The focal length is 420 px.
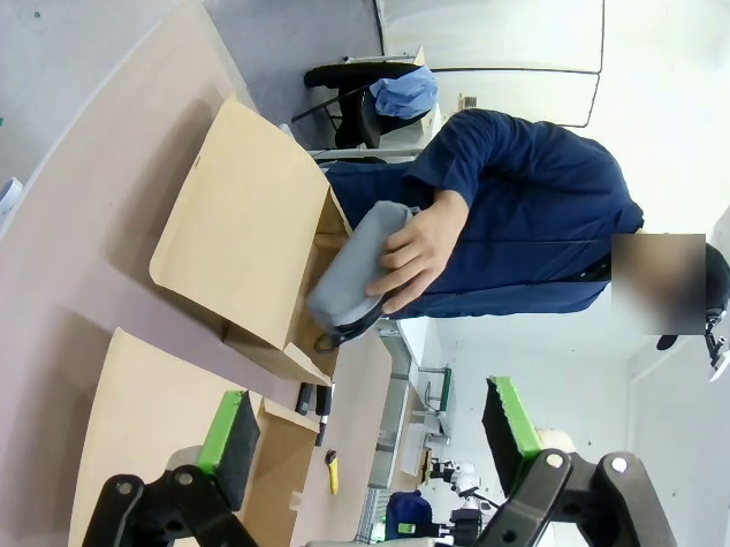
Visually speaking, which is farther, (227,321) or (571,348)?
(571,348)

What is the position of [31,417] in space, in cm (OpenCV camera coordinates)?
(-26.5, 11.3, 24.1)

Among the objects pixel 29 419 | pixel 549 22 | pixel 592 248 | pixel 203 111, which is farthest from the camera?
pixel 549 22

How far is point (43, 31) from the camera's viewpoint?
2.158 ft

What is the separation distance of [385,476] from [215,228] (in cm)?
196.5

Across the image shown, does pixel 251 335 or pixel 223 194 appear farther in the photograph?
pixel 251 335

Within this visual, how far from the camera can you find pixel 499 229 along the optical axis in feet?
2.490

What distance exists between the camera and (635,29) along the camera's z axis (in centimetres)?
239.3

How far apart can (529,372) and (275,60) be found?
346.3 cm

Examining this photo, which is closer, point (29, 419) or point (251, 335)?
point (29, 419)

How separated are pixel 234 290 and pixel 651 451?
405.6cm

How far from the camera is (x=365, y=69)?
6.747ft

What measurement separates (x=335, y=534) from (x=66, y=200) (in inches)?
38.17

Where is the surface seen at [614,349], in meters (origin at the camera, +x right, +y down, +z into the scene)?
(2.549, 0.767, 3.699)

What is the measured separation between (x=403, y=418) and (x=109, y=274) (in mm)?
2033

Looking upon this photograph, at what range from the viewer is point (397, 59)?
7.641 ft

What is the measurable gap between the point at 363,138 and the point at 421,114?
1.198 feet

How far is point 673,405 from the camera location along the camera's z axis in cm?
290.4

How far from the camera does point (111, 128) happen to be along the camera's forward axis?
0.311 m

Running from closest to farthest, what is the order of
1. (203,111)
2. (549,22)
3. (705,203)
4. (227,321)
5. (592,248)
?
(203,111) < (227,321) < (592,248) < (549,22) < (705,203)

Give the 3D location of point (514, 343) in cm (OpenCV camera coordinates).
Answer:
(149.3, 69.9, 396.2)

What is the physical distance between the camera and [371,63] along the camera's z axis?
2.073 metres

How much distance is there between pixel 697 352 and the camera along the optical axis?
9.230 ft
